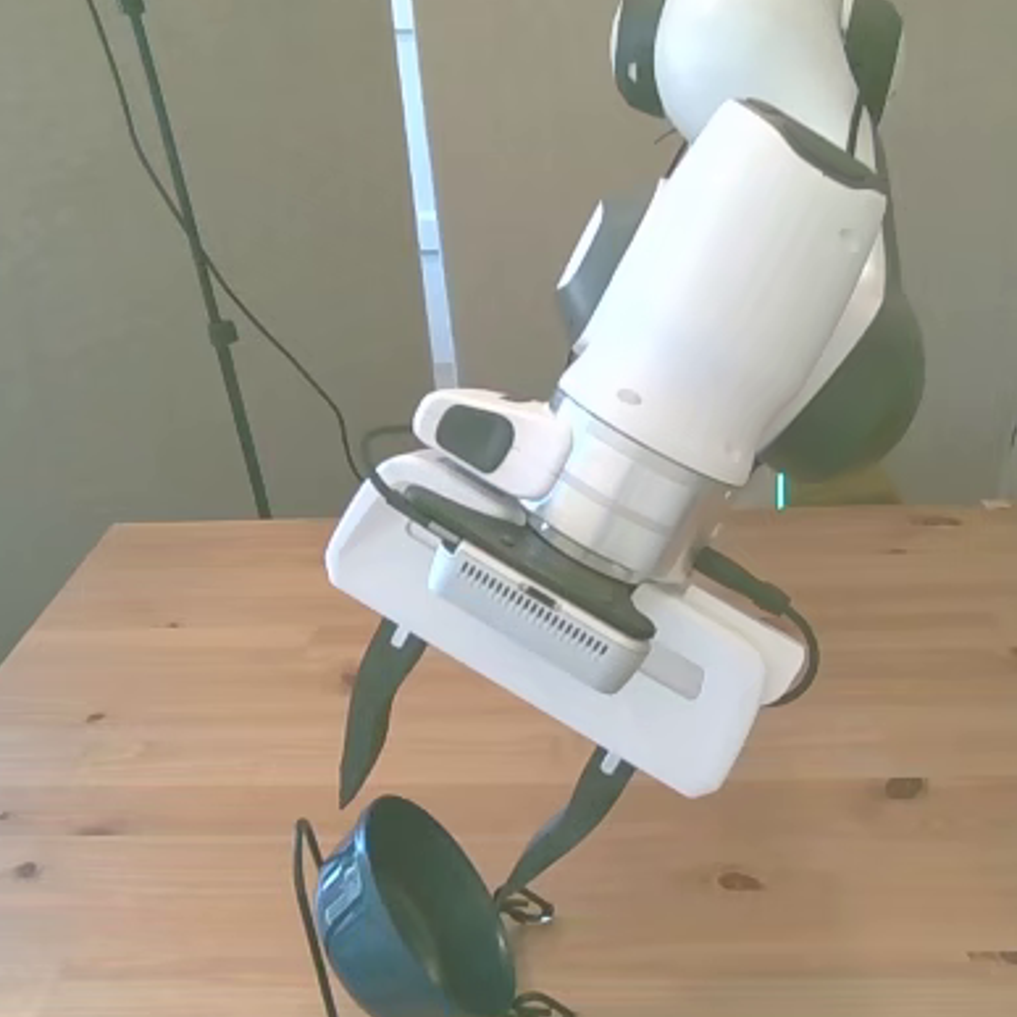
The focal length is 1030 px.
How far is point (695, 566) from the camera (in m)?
0.427
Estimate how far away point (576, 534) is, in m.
0.399
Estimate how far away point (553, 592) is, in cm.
43.6
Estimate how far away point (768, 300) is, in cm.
36.9
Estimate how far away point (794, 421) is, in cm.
47.6
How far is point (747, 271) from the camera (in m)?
0.366
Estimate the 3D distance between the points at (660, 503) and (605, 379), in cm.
5.2
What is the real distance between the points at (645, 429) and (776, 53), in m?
0.306
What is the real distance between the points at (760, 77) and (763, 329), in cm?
27.5
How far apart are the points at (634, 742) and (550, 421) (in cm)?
13.9
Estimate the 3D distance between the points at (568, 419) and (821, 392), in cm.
13.5
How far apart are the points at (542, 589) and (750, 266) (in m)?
0.154
